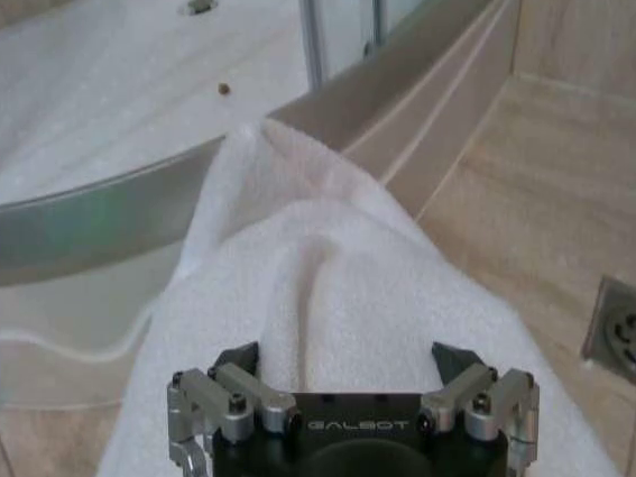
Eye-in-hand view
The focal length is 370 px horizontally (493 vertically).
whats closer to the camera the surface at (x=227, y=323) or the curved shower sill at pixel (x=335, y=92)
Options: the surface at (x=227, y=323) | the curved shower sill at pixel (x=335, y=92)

the surface at (x=227, y=323)

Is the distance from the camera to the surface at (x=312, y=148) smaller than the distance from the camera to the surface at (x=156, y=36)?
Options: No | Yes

Yes

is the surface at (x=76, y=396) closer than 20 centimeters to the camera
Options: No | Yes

No

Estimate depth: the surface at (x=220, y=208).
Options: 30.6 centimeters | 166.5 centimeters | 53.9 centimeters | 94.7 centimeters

30.6 centimeters

